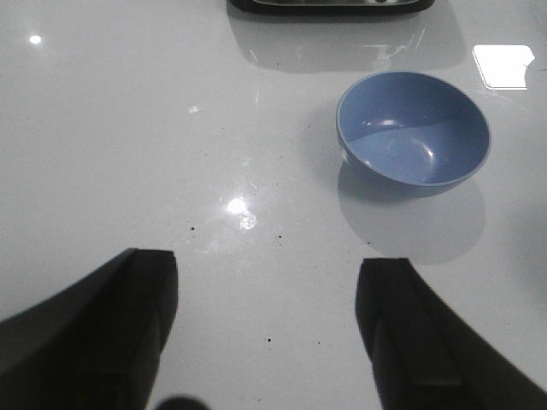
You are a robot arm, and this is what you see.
For the surface at column 315, row 285 versus the surface at column 31, row 133, the deeper object is the surface at column 31, row 133.
Going straight from the surface at column 372, row 314 to the surface at column 31, row 133 covers 434 millimetres.
Straight-line distance, the surface at column 198, row 299 to the surface at column 365, row 337: 252 millimetres.
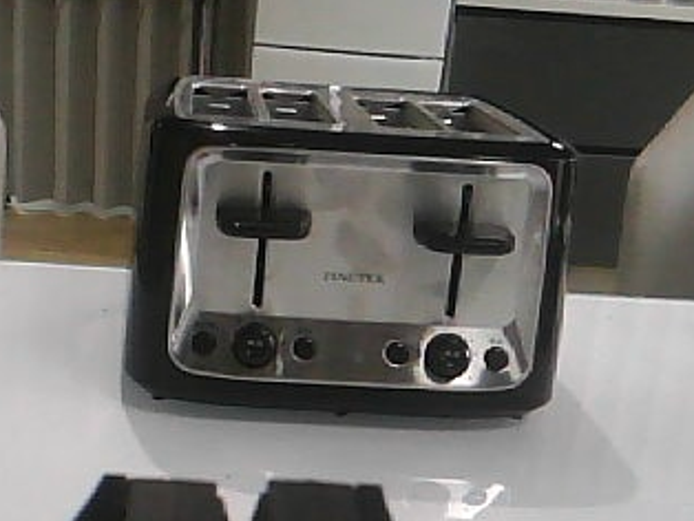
Going straight from the surface at column 67, row 405 to the surface at column 217, row 281 covers 119 millimetres.
Straight-line distance, the surface at column 9, row 429 to the surface at column 160, row 201: 154 millimetres.
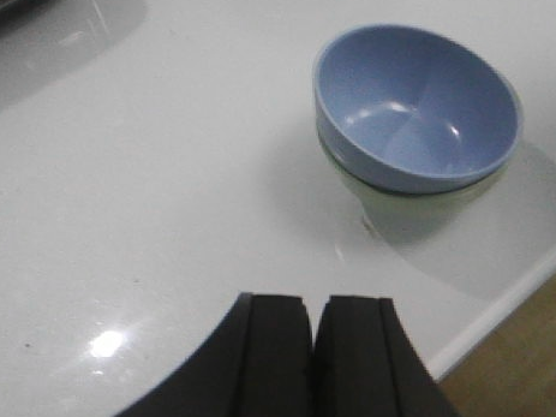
Going straight from the surface at column 375, row 47 to the surface at column 345, row 89 covers 36 millimetres.
Straight-line distance, the surface at column 297, row 67 to the surface at column 91, row 35: 200 millimetres.
